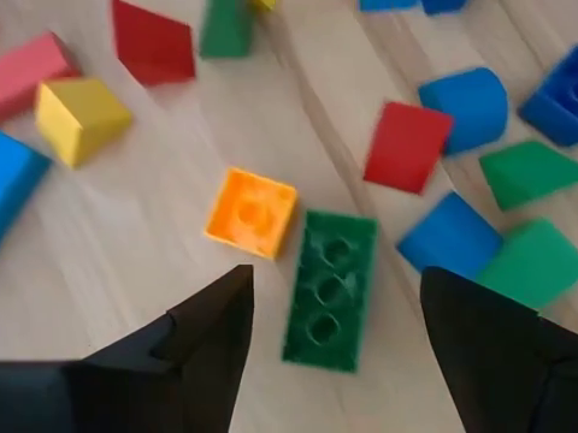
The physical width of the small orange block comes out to 1.4 inches.
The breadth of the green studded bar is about 1.2 inches.
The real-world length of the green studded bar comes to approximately 2.4 inches.
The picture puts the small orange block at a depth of 6.9 inches.
